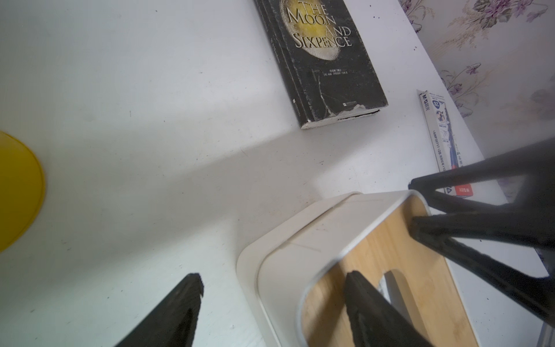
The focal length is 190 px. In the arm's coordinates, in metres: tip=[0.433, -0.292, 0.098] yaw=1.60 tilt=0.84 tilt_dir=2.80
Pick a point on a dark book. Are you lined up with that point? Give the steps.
Dark book: at (330, 78)
Spot straight below the gripper: (260, 273)
Gap right in the image ≈ 0.109 m
Gap up in the image ≈ 0.205 m
Image right, in the arm's axes = (cos(yaw), sin(yaw)) = (cos(1.60), sin(1.60)) = (-0.029, 1.000)
Image up, in the arm's axes = (-sin(yaw), cos(yaw)) = (-1.000, -0.029)
Move = gap right × image right + gap up × image up = 0.109 × (-0.029, 1.000) + 0.205 × (-1.000, -0.029) = (-0.208, 0.103) m
Goal = tip + move = (0.433, -0.292) + (-0.208, 0.103) = (0.225, -0.189) m
Distance to move = √((-0.208)² + 0.103²) = 0.232 m
Lined up (within 0.02 m)? 0.232 ≥ 0.02, so no
